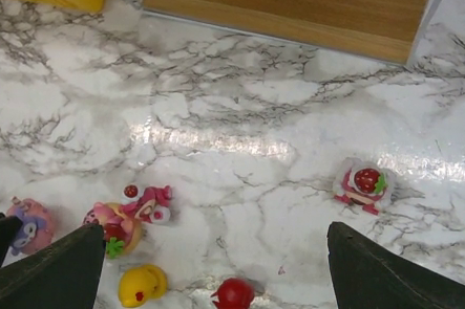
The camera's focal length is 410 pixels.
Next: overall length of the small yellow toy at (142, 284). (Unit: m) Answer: Probably 0.054 metres.
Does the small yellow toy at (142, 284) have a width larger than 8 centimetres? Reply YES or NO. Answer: NO
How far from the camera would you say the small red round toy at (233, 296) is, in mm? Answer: About 379 millimetres.
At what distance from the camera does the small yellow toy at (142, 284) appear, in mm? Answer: Somewhere near 405 millimetres.
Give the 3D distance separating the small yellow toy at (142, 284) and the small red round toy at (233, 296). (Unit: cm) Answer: approx 9.3 centimetres
